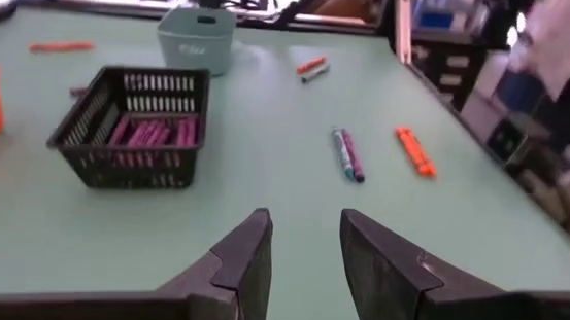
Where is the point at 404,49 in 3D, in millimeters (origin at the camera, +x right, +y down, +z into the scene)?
(223, -206, 634)

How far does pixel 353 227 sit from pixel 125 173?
0.241 meters

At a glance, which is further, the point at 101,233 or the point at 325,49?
the point at 325,49

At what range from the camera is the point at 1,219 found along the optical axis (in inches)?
9.48

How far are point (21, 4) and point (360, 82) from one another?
700mm

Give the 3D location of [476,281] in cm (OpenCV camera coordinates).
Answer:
(3.6, 2.3, 6.2)

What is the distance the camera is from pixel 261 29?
2.349ft

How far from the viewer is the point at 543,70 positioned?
6.815ft

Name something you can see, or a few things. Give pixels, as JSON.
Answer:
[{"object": "mesh bin", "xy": [133, 123]}]

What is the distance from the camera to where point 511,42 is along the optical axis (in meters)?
0.734

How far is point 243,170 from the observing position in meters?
0.330

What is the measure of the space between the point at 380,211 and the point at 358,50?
1.481ft

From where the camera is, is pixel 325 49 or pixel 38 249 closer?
pixel 38 249

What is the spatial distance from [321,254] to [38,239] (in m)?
0.204

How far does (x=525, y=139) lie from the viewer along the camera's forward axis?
1.096ft

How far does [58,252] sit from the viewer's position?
22.2 centimetres

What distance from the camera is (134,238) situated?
0.242 metres

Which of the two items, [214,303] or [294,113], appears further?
[294,113]
